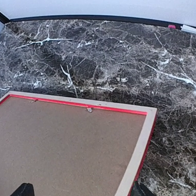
The brown backing board at x=45, y=149 lies at roughly twenty-eight centimetres from the camera.
The z-distance from the camera to point x=72, y=0 is forty-eight centimetres.
Point x=160, y=56 lies at roughly thirty-nine centimetres from the camera.
Depth-wise, of point x=40, y=17 and point x=165, y=5, the nearer is point x=165, y=5.
Point x=98, y=39 is at a depth of forty-seven centimetres.
